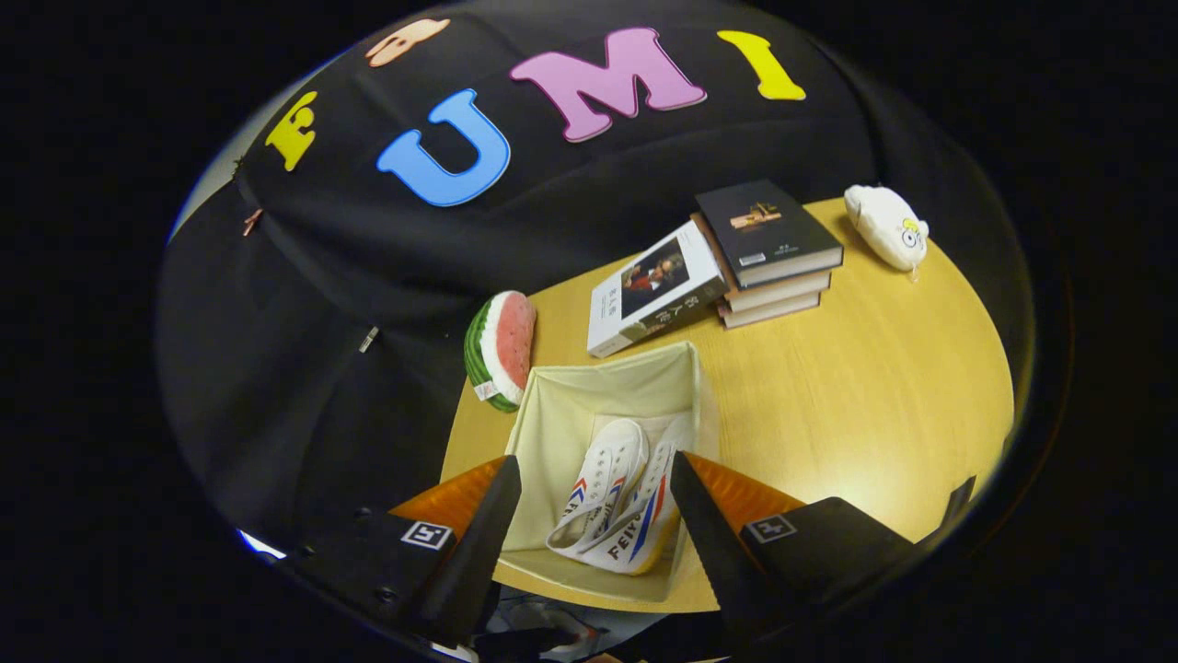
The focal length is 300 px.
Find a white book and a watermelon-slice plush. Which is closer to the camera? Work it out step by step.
White book: pixel (655, 298), depth ≈ 45.1 cm
Watermelon-slice plush: pixel (501, 348), depth ≈ 55.3 cm
Comparison: 45.1 < 55.3
Closer to the camera: white book
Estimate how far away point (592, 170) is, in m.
0.596
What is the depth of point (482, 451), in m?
0.561
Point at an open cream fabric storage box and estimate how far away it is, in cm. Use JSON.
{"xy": [599, 386], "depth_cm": 35.7}
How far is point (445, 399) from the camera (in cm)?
101.1
